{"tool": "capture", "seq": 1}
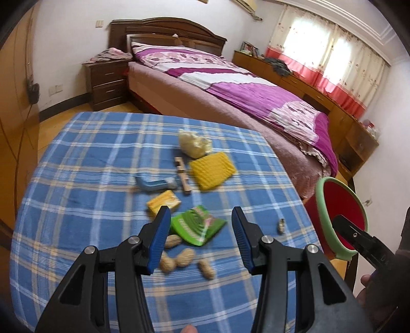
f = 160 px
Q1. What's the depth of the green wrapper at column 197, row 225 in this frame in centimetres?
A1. 20.9 centimeters or so.

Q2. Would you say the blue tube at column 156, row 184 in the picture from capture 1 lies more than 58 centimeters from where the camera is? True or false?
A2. False

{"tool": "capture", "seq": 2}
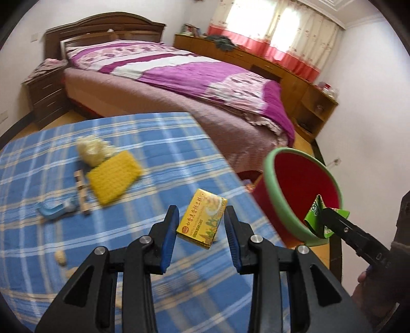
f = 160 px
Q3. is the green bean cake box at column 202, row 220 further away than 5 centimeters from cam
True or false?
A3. True

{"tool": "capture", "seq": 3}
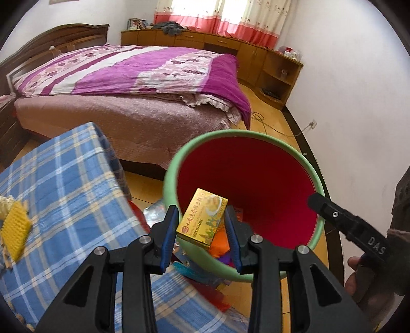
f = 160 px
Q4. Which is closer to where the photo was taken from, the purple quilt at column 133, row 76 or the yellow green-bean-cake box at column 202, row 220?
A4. Closer: the yellow green-bean-cake box

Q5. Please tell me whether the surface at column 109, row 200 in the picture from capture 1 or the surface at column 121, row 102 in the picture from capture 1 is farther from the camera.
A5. It's the surface at column 121, row 102 in the picture from capture 1.

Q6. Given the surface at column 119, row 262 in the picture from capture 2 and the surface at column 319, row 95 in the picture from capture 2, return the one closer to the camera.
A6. The surface at column 119, row 262 in the picture from capture 2, I think.

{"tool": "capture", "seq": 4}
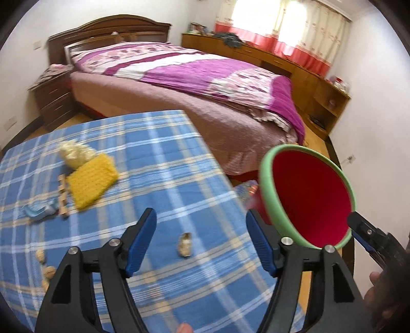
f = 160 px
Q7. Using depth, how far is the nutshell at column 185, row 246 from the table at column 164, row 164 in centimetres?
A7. roughly 13.8 centimeters

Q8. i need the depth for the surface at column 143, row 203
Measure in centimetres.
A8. The camera is 19.9 centimeters from the surface at column 143, row 203.

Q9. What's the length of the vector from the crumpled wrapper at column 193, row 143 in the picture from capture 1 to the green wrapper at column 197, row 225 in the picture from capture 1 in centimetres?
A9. roughly 14.6 centimeters

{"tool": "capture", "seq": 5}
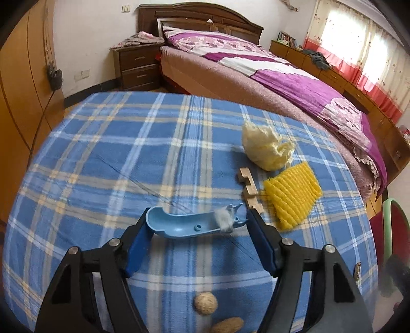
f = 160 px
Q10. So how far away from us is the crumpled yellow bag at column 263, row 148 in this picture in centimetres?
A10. It's roughly 16.0 centimeters from the lens.

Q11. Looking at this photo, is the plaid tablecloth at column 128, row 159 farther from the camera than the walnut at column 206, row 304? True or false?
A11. True

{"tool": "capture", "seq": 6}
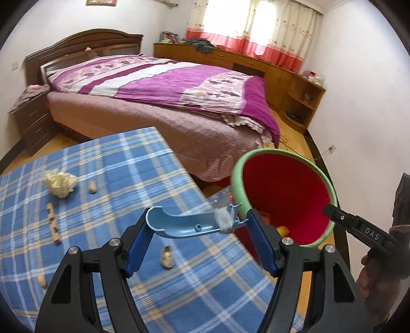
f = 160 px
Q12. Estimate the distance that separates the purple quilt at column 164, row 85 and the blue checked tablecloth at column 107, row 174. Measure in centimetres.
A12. Approximately 71.3 centimeters.

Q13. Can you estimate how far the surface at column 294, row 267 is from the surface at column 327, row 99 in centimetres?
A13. ~228.5 centimeters

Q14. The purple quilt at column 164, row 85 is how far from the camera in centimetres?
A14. Roughly 77.7 centimeters from the viewpoint.

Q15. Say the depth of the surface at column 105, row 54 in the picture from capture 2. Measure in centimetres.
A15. Approximately 102.7 centimeters.

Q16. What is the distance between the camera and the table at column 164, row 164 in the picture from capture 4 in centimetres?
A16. 25.2 centimeters or so.

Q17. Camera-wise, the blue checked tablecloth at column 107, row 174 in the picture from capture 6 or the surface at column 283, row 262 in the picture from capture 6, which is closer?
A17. It looks like the surface at column 283, row 262 in the picture from capture 6 is nearer.

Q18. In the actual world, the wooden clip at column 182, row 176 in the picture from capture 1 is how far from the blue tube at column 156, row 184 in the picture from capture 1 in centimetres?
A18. Estimated: 4.8 centimeters.

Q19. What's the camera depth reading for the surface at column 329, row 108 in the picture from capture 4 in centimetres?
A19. 164.9 centimeters, roughly.

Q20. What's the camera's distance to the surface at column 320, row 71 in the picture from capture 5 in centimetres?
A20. It's roughly 179.1 centimeters from the lens.

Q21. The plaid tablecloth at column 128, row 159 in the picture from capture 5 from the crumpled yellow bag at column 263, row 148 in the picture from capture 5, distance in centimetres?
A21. 15.0 centimeters

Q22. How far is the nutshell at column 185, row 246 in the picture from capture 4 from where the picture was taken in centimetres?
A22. I'd say 16.5 centimeters.

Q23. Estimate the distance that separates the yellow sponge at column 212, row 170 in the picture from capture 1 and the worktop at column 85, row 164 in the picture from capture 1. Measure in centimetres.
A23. Best guess: 23.7 centimeters.

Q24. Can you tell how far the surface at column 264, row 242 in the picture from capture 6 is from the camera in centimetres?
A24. Close to 8.0 centimeters.

